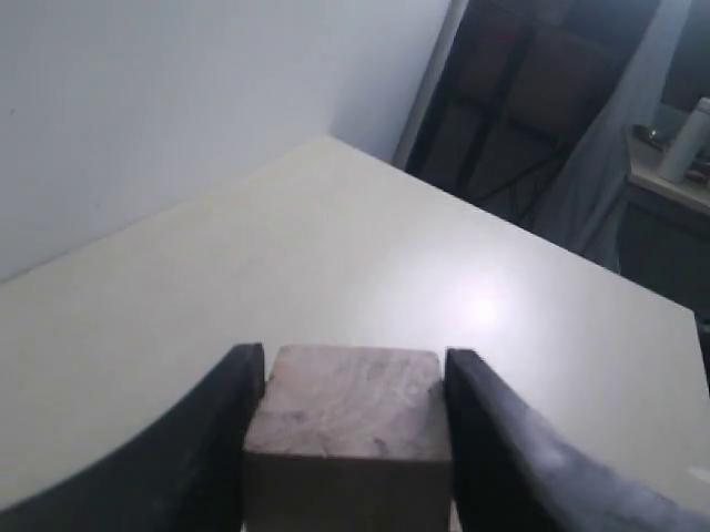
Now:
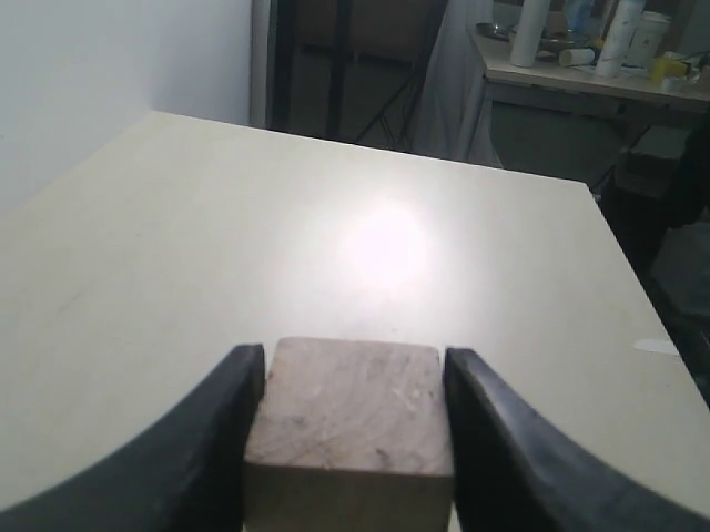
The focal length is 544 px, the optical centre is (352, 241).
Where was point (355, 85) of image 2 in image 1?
[495, 147]
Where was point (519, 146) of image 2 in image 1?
[644, 253]
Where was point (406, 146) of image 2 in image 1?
[528, 223]
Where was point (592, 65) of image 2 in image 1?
out of view
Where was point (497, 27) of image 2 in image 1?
[654, 132]
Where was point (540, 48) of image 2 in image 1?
[692, 167]
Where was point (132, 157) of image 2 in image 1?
[301, 170]
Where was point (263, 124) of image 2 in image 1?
[405, 164]
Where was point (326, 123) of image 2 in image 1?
[457, 175]
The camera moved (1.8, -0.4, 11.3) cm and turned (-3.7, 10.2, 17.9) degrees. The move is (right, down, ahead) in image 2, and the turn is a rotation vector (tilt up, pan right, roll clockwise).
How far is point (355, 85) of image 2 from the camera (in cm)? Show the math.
In image 1: (495, 147)
Lens distortion: small
Without the rotation = (495, 147) rotated by (3.7, -10.2, -17.9) degrees = (357, 89)
Shift in y = 89 - 85 = 4 px, too small to triangulate
Depth by eye: about 340.3 cm
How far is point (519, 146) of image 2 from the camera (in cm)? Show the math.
In image 1: (644, 253)
Lens distortion: small
Without the rotation = (644, 253) rotated by (3.7, -10.2, -17.9) degrees = (517, 149)
Shift in y = 149 - 146 = 3 px, too small to triangulate
Depth by eye: about 257.6 cm
